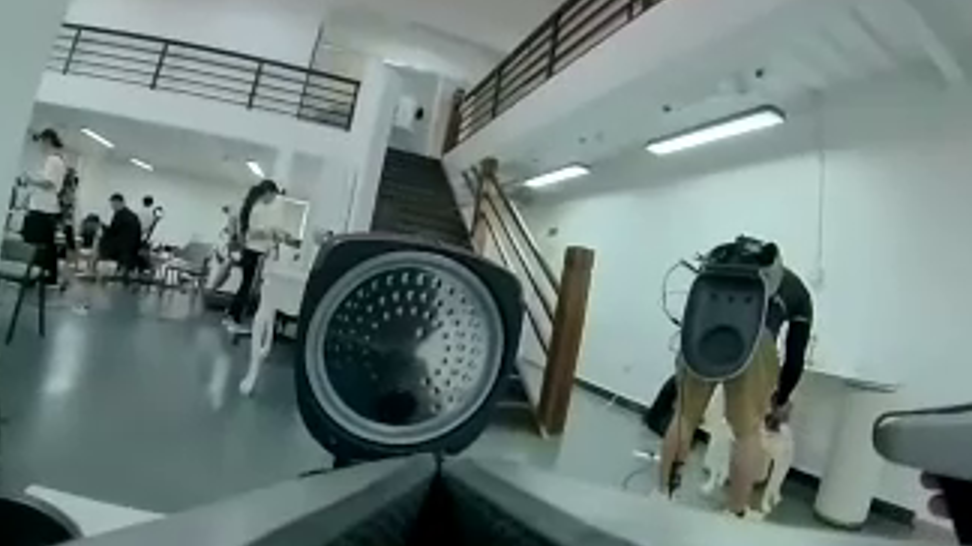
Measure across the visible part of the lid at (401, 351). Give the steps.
True size: about 25.7 cm
Edge pixels: (298, 342), (513, 362)
Size in the image = sqrt((513 - 298)^2 + (362 - 342)^2) = 216 px
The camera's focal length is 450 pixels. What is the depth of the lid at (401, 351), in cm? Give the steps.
Distance = focal length * true size / size in the image = 450 * 25.7 / 216 = 53.5 cm
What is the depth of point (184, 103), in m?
5.432
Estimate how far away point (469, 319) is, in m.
0.528
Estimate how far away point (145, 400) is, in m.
2.151
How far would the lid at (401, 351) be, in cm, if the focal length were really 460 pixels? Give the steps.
Distance = focal length * true size / size in the image = 460 * 25.7 / 216 = 54.7 cm
